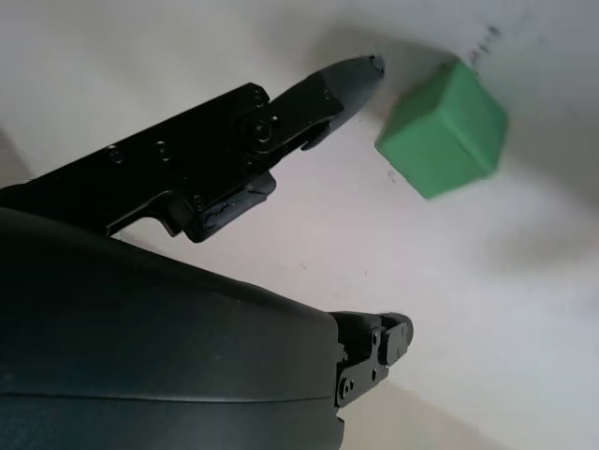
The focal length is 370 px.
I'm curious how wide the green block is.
2.5 inches

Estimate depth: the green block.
7.3 inches

